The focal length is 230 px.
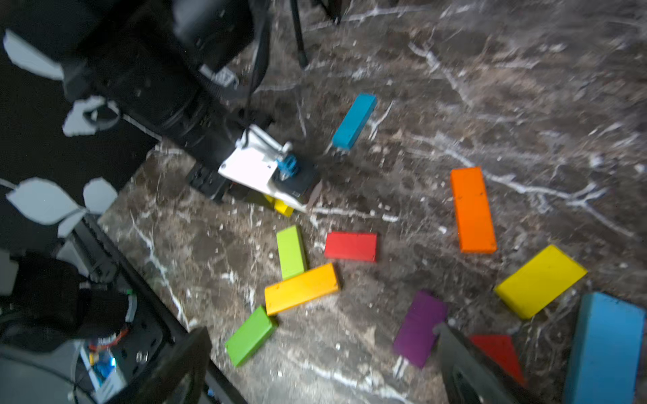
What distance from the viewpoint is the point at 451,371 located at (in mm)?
82

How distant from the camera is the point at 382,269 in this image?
0.844ft

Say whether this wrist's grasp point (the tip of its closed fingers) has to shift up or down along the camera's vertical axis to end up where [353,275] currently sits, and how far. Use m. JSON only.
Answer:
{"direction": "down", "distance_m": 0.024}

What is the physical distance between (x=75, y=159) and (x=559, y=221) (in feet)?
2.617

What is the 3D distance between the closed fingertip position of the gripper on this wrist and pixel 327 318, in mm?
174

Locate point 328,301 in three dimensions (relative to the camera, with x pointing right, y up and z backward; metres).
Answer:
(0.010, -0.102, -0.263)

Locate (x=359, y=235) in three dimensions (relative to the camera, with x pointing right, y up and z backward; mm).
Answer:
(45, -31, -266)

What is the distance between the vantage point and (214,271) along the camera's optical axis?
33.2 cm

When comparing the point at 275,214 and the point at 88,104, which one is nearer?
the point at 275,214

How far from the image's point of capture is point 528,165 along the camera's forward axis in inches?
9.86

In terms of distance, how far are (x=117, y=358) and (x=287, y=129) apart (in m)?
0.402

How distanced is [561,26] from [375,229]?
362mm

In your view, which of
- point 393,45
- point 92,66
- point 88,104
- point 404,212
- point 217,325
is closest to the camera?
point 92,66

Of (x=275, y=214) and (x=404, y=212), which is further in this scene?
(x=275, y=214)

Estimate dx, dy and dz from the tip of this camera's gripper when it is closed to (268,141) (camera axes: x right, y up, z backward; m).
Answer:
(-0.049, 0.108, -0.115)

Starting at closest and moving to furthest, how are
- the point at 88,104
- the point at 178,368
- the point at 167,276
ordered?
the point at 178,368 → the point at 167,276 → the point at 88,104

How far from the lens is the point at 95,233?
0.472 meters

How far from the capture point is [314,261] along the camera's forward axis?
0.289m

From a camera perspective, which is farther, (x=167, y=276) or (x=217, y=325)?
(x=167, y=276)

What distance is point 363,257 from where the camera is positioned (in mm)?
255

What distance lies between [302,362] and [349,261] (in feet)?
0.375

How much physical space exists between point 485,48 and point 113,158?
753 mm

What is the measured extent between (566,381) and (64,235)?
2.717ft

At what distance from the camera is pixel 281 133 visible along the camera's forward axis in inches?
15.92

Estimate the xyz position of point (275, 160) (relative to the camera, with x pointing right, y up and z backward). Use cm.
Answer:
(-3.8, 3.7, -19.2)

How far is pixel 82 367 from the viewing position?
0.339m

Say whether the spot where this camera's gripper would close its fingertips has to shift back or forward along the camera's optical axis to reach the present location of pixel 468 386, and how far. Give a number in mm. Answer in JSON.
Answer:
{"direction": "back", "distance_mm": 20}
